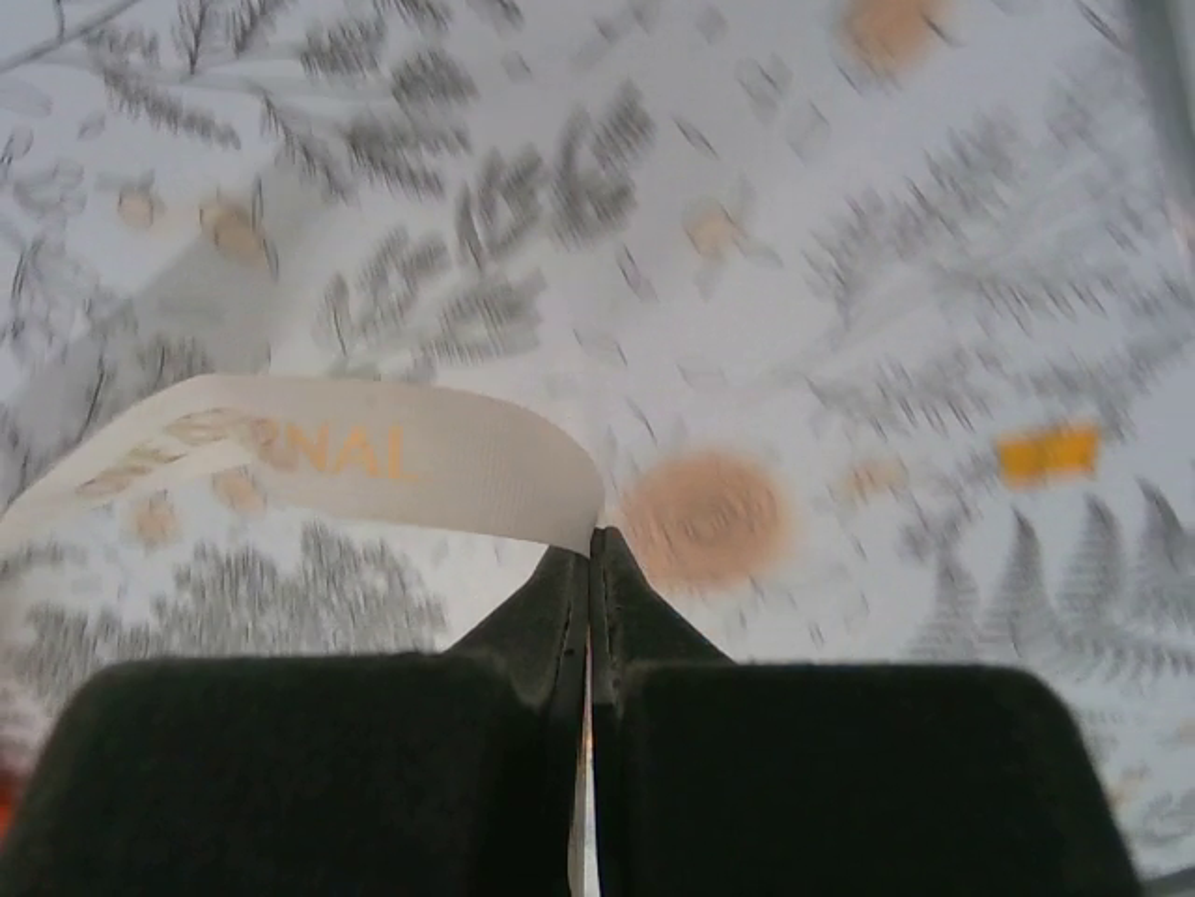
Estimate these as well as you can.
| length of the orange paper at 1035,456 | 0.9 in |
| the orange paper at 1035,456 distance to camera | 7.2 in |
